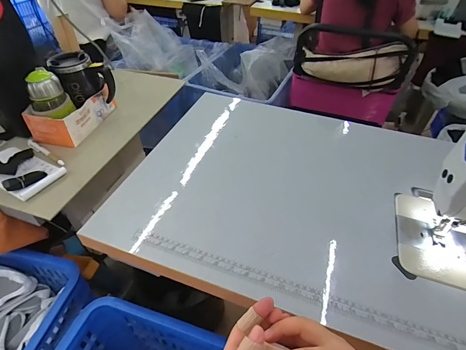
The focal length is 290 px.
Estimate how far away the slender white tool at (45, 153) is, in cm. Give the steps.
Edge pixels: (27, 141), (64, 165)
Actual size across the view ≈ 9.3 cm
Size in pixels = √((64 - 27)² + (165 - 141)²) = 44 px
Distance = focal length · actual size / size in pixels = 290 · 9.3 / 44 = 61.3 cm
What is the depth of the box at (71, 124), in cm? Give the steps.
Edge pixels: (29, 129), (116, 105)
Actual size across the view ≈ 21.3 cm
Size in pixels = √((116 - 29)² + (129 - 105)²) = 90 px
Distance = focal length · actual size / size in pixels = 290 · 21.3 / 90 = 68.6 cm
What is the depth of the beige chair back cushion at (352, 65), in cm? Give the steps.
Edge pixels: (299, 66), (413, 60)
Actual size across the view ≈ 43.5 cm
Size in pixels = √((413 - 299)² + (66 - 60)²) = 114 px
Distance = focal length · actual size / size in pixels = 290 · 43.5 / 114 = 110.7 cm
